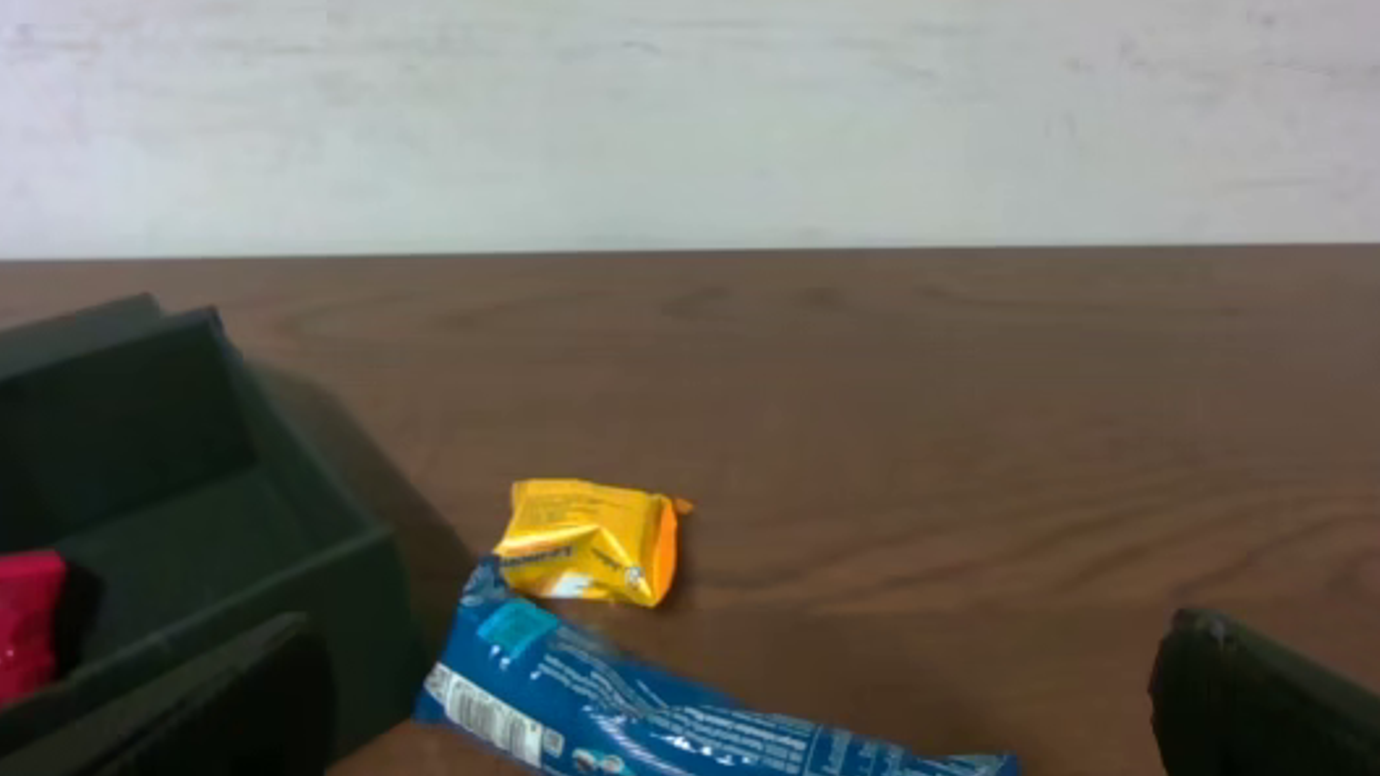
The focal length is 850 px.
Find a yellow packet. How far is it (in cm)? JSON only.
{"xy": [584, 549], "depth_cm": 30.8}
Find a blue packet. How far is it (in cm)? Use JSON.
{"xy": [706, 769], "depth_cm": 22.2}
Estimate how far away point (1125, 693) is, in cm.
28.6
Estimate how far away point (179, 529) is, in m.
0.354
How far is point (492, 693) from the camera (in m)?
0.244
